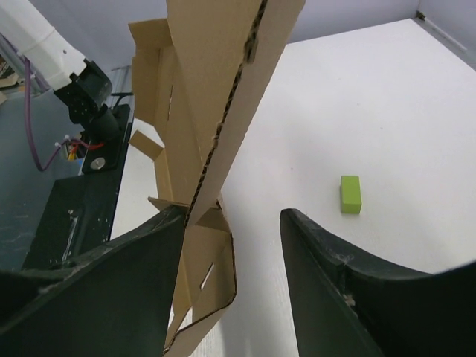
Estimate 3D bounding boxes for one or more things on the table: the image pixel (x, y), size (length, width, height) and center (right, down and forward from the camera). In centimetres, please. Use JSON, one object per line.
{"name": "green block", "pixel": [351, 203], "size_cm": [5.1, 2.6, 2.5], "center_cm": [15.9, 2.4, 41.7]}

